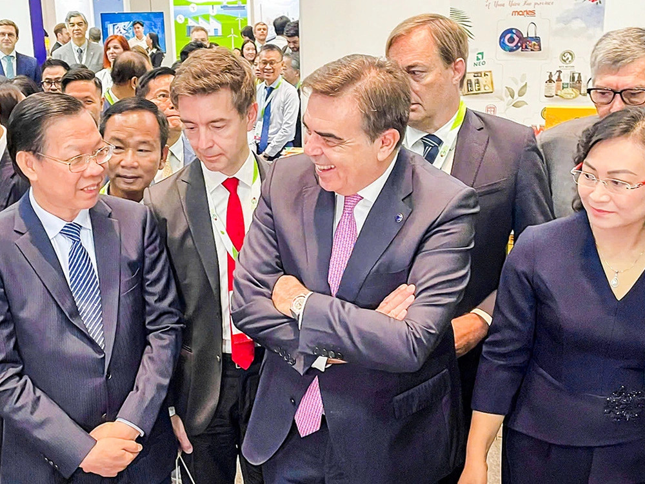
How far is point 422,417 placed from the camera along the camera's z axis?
1.90 metres

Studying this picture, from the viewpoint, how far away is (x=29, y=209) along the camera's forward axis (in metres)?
2.01

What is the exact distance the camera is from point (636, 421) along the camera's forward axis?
1848mm

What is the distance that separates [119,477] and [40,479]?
0.22 meters

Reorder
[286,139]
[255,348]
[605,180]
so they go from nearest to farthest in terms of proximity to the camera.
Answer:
[605,180]
[255,348]
[286,139]

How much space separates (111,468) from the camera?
1.94 meters

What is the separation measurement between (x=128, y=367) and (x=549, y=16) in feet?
12.7

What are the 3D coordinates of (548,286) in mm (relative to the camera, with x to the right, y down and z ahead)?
(607, 119, 1890)

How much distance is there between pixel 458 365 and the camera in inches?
94.3

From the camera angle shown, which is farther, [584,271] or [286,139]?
[286,139]

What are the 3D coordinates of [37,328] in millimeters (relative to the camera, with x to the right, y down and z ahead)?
(-789, 238, 1919)

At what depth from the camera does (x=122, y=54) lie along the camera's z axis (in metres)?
5.79

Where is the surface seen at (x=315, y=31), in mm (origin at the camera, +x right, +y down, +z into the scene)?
(-59, -1803, 6004)

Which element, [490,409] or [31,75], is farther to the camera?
[31,75]

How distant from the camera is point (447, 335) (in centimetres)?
200

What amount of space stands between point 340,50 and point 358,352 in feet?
15.0

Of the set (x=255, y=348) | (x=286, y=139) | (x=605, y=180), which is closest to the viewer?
(x=605, y=180)

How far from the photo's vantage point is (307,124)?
1.88 meters

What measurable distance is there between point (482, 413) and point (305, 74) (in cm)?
463

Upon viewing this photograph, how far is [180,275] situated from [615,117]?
1339mm

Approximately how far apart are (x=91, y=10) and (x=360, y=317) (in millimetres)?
14630

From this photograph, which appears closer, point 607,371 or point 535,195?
point 607,371

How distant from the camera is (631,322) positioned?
180cm
